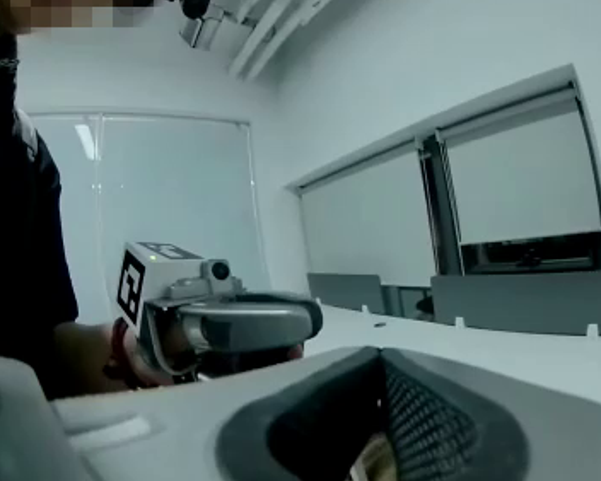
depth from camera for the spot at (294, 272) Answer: 228.5 centimeters.
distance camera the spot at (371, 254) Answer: 166.6 centimeters from the camera.
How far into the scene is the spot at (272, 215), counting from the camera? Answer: Somewhere near 223.0 centimeters.
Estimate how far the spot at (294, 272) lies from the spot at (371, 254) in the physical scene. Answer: Roughly 82.5 centimeters in a straight line.
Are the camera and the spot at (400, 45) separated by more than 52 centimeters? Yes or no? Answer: Yes
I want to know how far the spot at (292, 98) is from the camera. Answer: Roughly 204.7 centimeters from the viewpoint.
